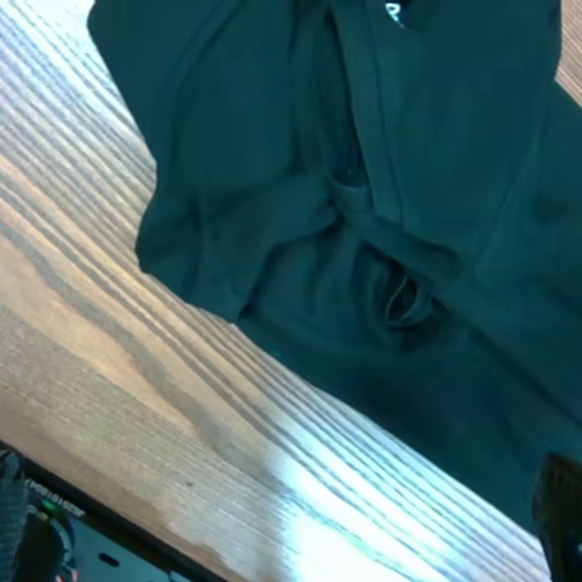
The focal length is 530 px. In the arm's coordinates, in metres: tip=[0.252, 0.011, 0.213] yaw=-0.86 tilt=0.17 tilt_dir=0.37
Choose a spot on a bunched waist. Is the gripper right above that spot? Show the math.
Bunched waist: pixel (395, 210)
Spot straight below the gripper: (262, 248)
Offset right in the image ≈ 0.067 m
Offset up in the image ≈ 0.021 m
Image right, in the arm's axes = (cos(yaw), sin(yaw)) = (cos(-0.86), sin(-0.86)) = (0.652, -0.758)
Image up, in the arm's axes = (-sin(yaw), cos(yaw)) = (0.758, 0.652)
Move = offset right × image right + offset up × image up = 0.067 × (0.652, -0.758) + 0.021 × (0.758, 0.652) = (0.060, -0.037) m
New position = tip + move = (0.252, 0.011) + (0.060, -0.037) = (0.312, -0.026) m
Distance to move = √(0.060² + (-0.037)²) = 0.070 m
Lined up (within 0.02 m)? 0.070 ≥ 0.02, so no
